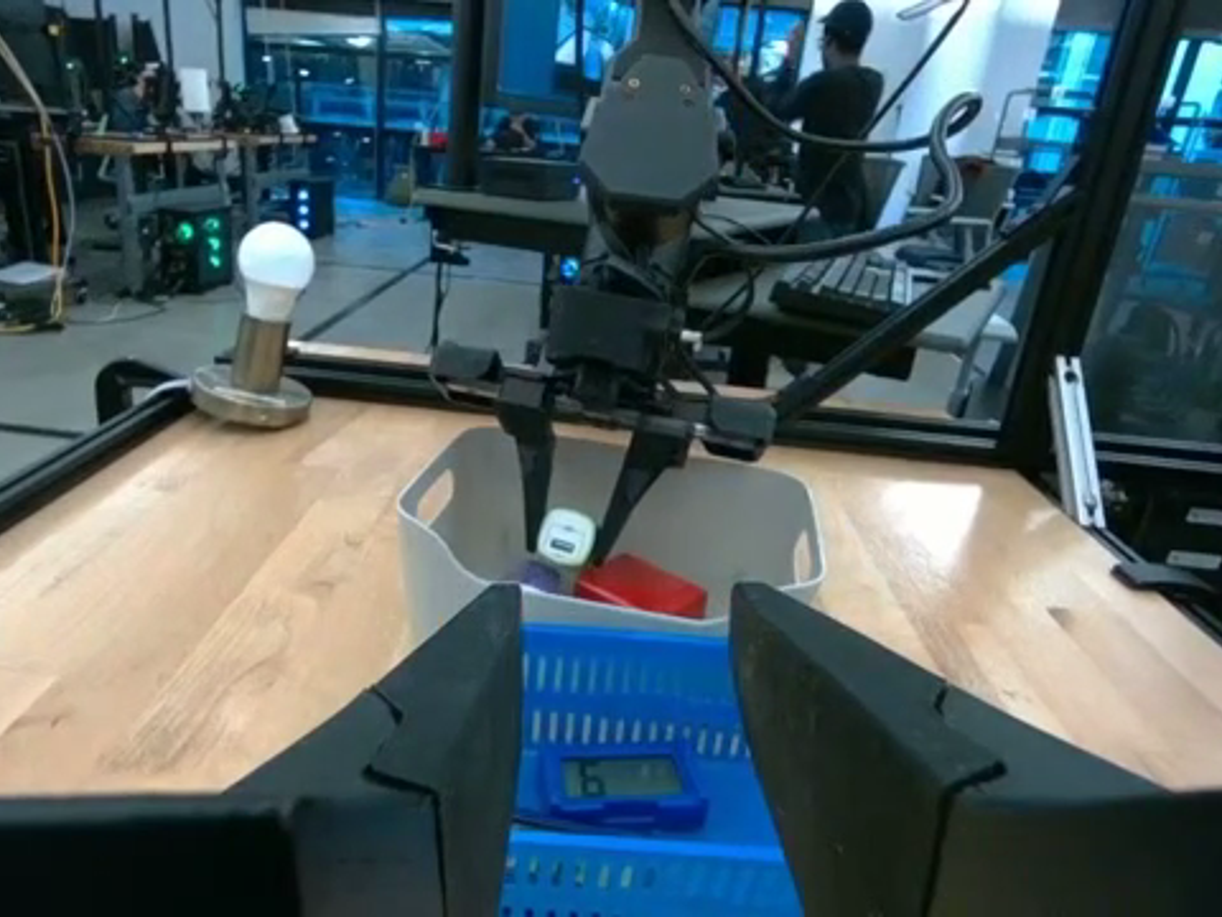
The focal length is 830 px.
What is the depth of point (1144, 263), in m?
1.760
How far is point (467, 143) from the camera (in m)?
1.144
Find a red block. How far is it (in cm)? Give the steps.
Location: (627, 584)
Opposite edges: (587, 573), (707, 597)
Apparent span = √((707 - 587)² + (597 - 573)²) = 122 px
Actual span ≈ 6.3 cm
Depth = focal length · actual span / apparent span = 830 · 6.3 / 122 = 42.9 cm
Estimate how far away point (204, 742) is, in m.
0.340
